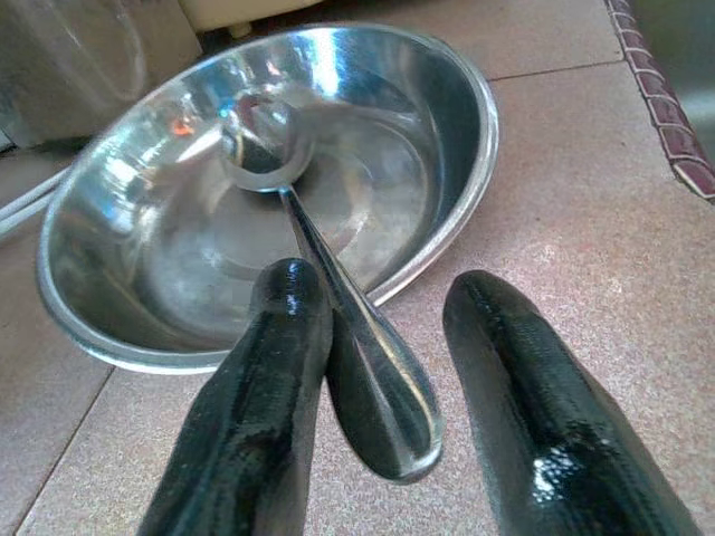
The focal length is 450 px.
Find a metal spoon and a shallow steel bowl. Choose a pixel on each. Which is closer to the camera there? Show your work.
Metal spoon: at (381, 390), depth ≈ 7.8 cm
Shallow steel bowl: at (154, 250), depth ≈ 19.4 cm
Compare the depths: 7.8 < 19.4
Closer to the camera: metal spoon
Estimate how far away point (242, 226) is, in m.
0.203
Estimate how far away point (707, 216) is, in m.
0.140
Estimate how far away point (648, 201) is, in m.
0.151
